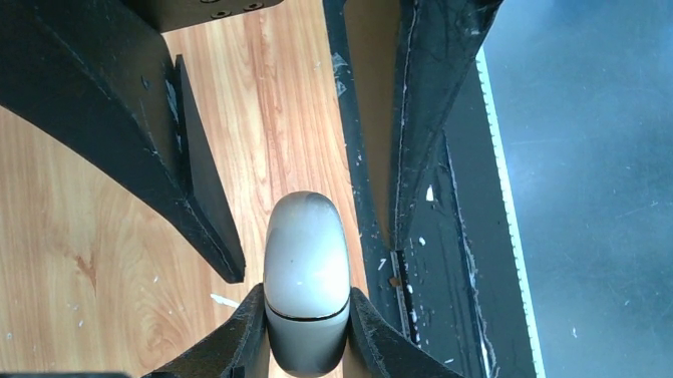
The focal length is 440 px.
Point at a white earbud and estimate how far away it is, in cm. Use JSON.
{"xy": [306, 258], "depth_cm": 10.6}
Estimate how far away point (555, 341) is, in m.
0.41
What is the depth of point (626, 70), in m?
0.50
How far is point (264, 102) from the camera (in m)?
0.34
